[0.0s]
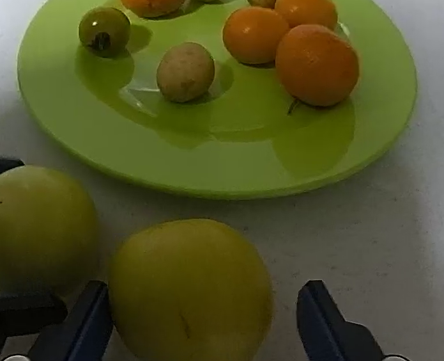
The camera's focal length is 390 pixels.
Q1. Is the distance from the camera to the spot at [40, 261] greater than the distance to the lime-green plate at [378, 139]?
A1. No.

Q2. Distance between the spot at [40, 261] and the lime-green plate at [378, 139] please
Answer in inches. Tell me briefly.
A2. ~5.6 inches

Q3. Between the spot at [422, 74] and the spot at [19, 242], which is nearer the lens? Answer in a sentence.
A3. The spot at [19, 242] is closer to the camera.

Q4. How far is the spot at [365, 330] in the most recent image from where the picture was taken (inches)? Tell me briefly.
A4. Maybe 3.5 inches.

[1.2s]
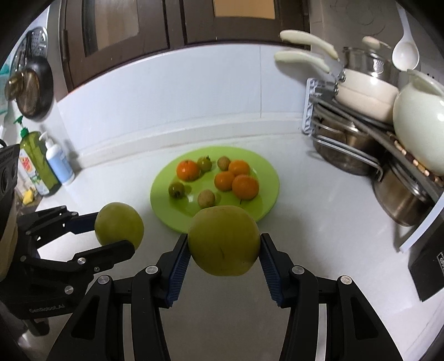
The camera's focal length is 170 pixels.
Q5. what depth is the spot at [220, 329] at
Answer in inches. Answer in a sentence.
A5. It's 5.5 inches away.

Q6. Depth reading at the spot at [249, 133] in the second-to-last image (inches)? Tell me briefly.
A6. Roughly 7.0 inches.

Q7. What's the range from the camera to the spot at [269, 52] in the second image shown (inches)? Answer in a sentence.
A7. The depth is 11.7 inches.

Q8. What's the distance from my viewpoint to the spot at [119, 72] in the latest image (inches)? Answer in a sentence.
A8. The depth is 11.1 inches.

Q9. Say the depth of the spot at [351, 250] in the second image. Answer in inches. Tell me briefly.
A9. Depth: 7.3 inches.

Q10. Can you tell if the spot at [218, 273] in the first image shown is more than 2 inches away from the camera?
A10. Yes.

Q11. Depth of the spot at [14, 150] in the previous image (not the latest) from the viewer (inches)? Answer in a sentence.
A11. Its depth is about 6.8 inches.

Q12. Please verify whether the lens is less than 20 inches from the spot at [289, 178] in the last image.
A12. Yes.

